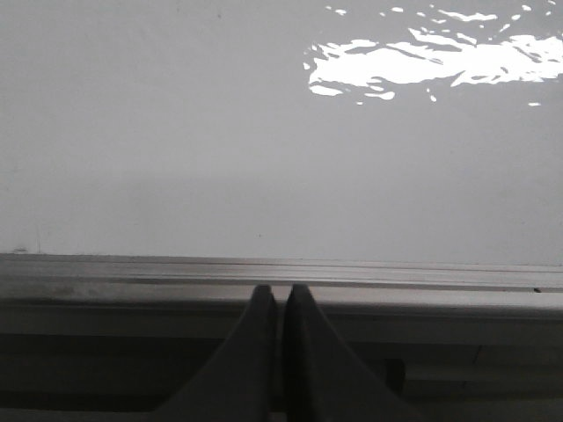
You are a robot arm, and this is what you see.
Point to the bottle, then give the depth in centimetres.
No bottle in this image.
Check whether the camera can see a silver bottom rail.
Yes.
